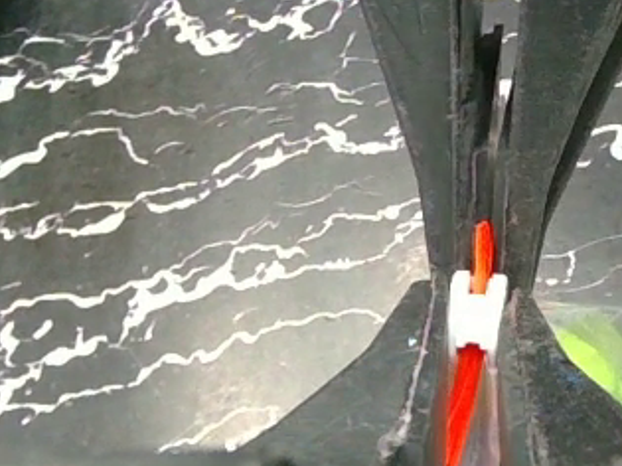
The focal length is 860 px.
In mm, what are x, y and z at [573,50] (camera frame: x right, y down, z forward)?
(39, -27, 121)

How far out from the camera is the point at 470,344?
13.5cm

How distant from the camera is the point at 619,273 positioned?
39.6 cm

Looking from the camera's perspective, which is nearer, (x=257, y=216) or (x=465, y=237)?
(x=465, y=237)

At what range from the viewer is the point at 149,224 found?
1.631 ft

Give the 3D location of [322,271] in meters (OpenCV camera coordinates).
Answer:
(0.008, 0.020, 0.450)

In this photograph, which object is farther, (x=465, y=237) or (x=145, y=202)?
(x=145, y=202)

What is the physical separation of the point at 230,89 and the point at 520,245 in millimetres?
387

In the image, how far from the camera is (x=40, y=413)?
0.478m

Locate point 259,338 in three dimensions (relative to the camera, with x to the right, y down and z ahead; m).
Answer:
(-0.024, 0.053, 0.450)

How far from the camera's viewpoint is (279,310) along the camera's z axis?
1.483ft

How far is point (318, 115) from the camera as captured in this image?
0.485 meters

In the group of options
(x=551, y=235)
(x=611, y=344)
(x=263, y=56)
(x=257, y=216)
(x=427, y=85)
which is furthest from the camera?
(x=263, y=56)

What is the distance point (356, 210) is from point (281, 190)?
0.045 meters

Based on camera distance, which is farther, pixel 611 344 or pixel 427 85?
pixel 611 344

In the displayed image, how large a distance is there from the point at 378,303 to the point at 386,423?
13.68 inches

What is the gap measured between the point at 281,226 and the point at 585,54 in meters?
0.353

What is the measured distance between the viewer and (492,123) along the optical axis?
0.484ft

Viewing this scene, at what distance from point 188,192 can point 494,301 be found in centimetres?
37.1

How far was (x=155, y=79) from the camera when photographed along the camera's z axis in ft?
1.744

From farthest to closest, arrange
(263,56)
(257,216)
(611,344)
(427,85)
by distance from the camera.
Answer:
(263,56) > (257,216) > (611,344) > (427,85)

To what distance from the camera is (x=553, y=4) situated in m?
0.117

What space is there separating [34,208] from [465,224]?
16.66 inches
